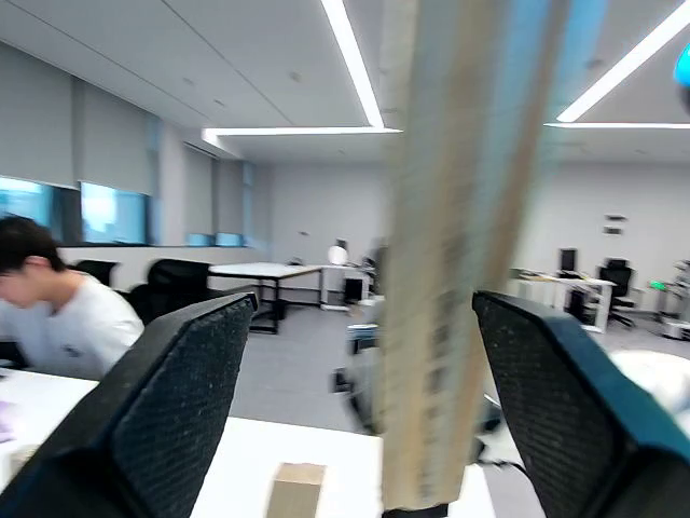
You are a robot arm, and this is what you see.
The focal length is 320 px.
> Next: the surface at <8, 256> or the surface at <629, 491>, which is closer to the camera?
surface at <629, 491>
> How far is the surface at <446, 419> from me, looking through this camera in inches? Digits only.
4.7
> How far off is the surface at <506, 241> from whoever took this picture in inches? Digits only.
4.0
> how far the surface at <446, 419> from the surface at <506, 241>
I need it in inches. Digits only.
2.6
